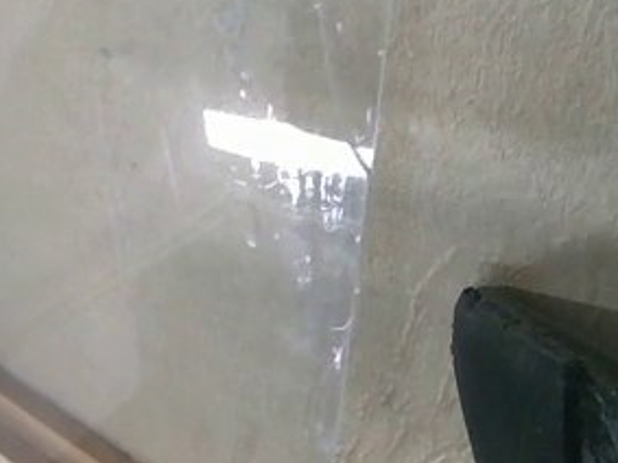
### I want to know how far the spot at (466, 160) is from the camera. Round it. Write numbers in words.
fourteen centimetres

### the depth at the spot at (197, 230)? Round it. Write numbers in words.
nineteen centimetres

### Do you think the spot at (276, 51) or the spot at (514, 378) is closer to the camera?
the spot at (514, 378)

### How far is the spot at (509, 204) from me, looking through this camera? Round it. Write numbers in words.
fourteen centimetres

